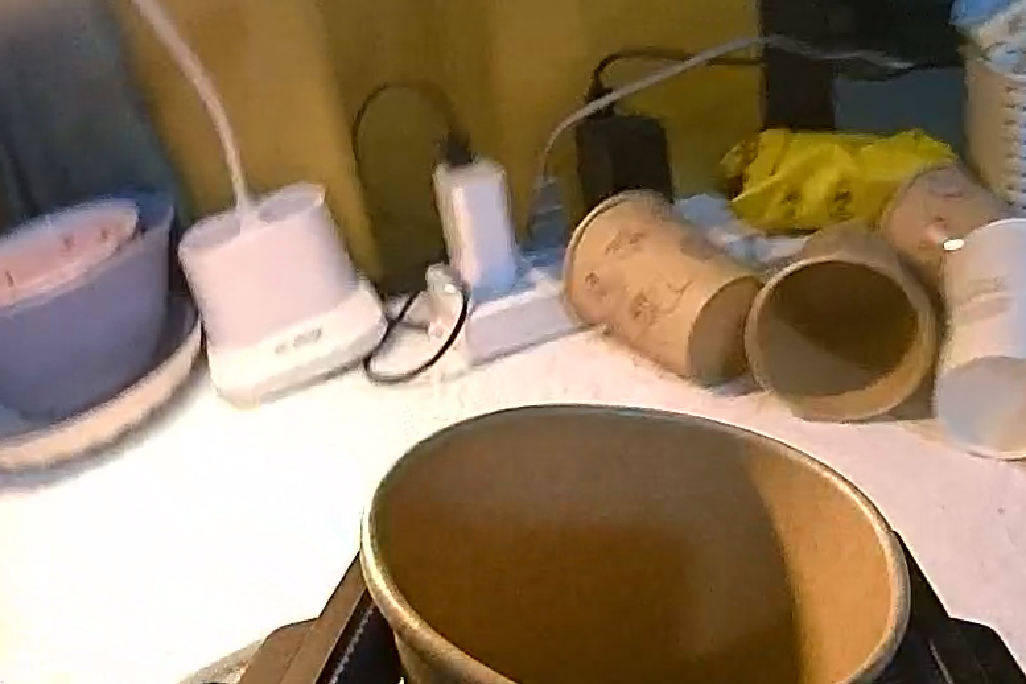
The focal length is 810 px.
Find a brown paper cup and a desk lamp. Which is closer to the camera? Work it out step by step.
Brown paper cup: pixel (645, 273), depth ≈ 35.6 cm
Desk lamp: pixel (285, 304), depth ≈ 41.7 cm
Depths: 35.6 < 41.7
Answer: brown paper cup
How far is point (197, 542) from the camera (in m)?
0.294
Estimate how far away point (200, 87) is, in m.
0.355
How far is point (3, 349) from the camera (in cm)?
31.9
